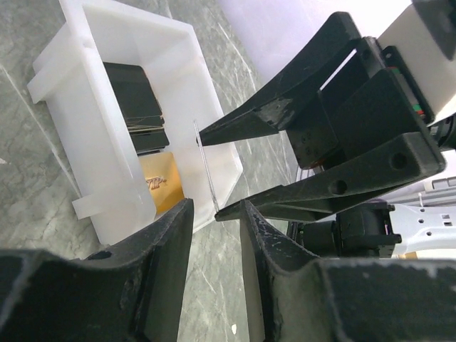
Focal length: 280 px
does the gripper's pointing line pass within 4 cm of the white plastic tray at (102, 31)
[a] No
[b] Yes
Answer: [a] No
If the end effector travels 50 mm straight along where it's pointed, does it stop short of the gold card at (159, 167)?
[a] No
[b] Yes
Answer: [b] Yes
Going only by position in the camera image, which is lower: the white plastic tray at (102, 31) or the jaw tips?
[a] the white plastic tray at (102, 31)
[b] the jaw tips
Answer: [b] the jaw tips
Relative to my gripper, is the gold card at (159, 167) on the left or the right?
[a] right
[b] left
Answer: [b] left
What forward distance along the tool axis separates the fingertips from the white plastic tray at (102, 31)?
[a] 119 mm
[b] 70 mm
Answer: [a] 119 mm
